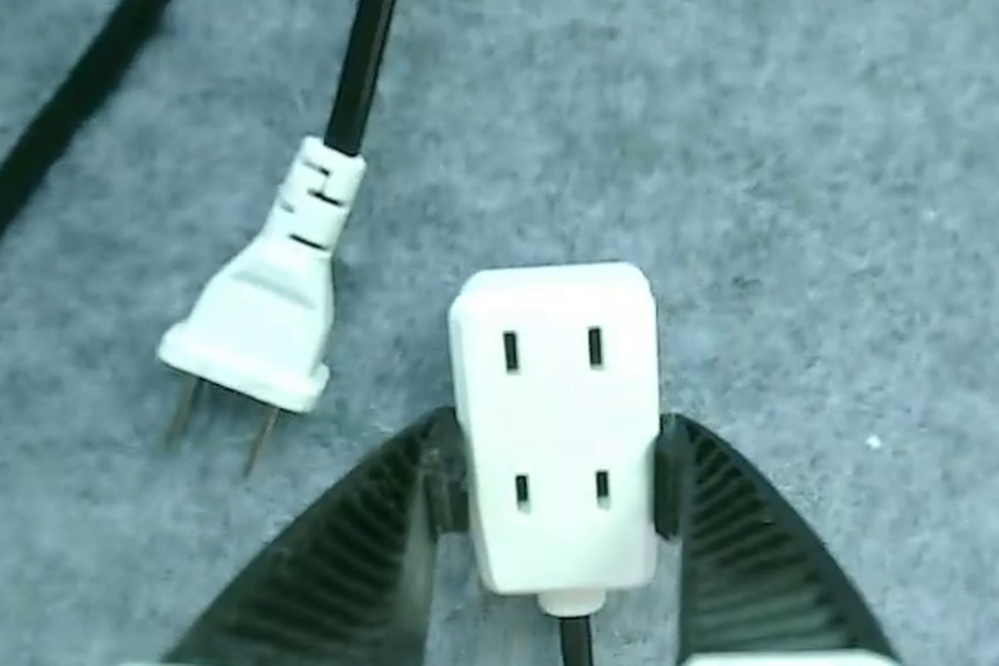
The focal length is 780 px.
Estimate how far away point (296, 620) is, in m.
0.083
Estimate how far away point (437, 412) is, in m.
0.119
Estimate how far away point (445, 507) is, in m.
0.107
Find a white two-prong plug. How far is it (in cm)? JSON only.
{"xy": [251, 324], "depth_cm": 11.3}
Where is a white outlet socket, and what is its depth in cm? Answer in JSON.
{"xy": [556, 372], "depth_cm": 11.0}
